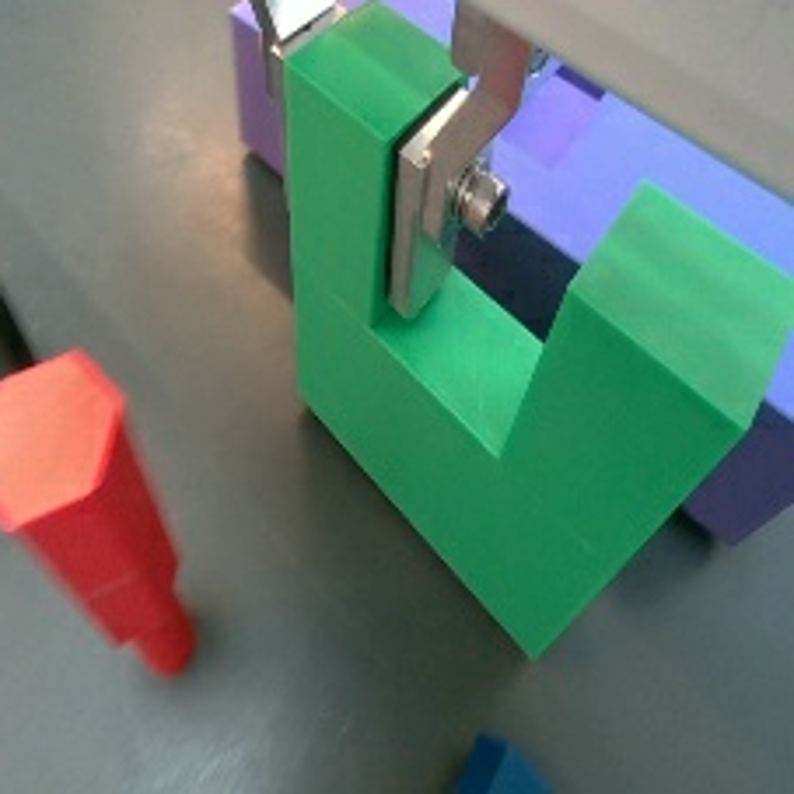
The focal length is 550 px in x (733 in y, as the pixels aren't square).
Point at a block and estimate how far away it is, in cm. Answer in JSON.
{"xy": [50, 456], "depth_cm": 8.0}
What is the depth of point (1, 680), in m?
0.156
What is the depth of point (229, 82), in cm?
28.3
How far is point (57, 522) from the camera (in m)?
0.080
